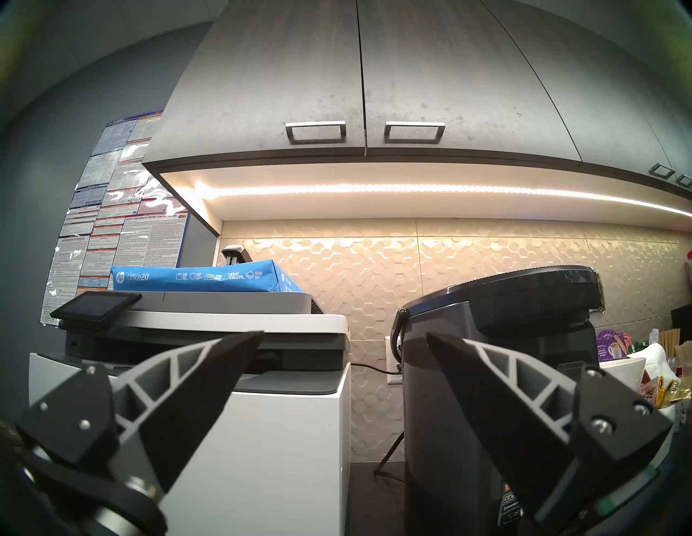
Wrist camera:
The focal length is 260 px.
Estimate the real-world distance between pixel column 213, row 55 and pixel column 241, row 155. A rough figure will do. Around 396 mm
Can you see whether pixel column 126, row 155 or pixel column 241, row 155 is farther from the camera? Pixel column 126, row 155
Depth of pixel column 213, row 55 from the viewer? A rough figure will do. Around 594 mm
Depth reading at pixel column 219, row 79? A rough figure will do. Around 552 mm
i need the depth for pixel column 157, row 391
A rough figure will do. Around 69 mm
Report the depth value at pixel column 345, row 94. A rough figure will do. Around 513 mm
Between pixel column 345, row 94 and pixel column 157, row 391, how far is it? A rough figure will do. Around 594 mm
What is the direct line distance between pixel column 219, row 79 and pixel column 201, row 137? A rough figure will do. Around 193 mm
